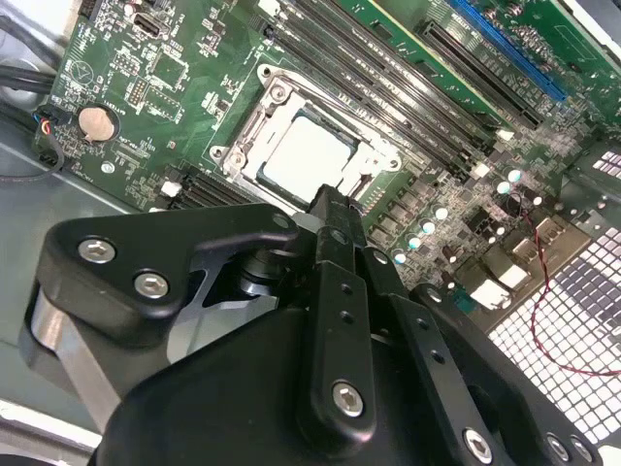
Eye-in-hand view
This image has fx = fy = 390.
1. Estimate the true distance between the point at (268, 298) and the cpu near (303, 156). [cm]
13.2 centimetres.
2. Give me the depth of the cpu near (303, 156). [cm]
23.0 centimetres.
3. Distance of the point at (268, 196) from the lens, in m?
0.249 metres.
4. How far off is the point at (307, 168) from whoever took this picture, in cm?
23.3 centimetres.
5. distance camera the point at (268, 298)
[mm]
115 millimetres.
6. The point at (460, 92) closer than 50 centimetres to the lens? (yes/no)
Yes.
